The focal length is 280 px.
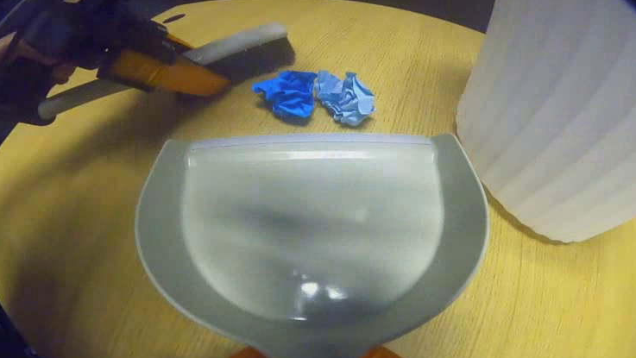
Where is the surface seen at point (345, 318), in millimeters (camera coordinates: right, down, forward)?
(15, 79, 128)

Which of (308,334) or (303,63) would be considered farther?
(303,63)

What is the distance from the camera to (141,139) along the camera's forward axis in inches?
10.35

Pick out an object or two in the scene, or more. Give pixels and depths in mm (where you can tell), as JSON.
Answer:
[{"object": "pan", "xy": [314, 229], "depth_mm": 157}, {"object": "dark blue paper", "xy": [288, 93], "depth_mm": 248}, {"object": "white ribbed garbage bin", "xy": [573, 108]}]

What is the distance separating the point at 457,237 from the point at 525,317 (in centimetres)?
10.7

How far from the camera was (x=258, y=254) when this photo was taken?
149 mm

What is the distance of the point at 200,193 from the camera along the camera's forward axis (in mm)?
169

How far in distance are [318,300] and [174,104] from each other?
28.6 centimetres

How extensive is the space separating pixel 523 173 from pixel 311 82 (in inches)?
8.03

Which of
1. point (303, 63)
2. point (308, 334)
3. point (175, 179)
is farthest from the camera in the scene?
point (303, 63)

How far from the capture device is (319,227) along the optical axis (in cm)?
15.7

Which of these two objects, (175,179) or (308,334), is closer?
(308,334)

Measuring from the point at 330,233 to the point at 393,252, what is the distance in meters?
0.037

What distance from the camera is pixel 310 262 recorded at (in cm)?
14.7

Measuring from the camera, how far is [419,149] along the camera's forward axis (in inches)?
7.02

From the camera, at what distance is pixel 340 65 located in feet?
1.037

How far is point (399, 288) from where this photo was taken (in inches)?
5.39

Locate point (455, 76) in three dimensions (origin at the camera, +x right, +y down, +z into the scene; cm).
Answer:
(16.8, -15.5, 30.9)
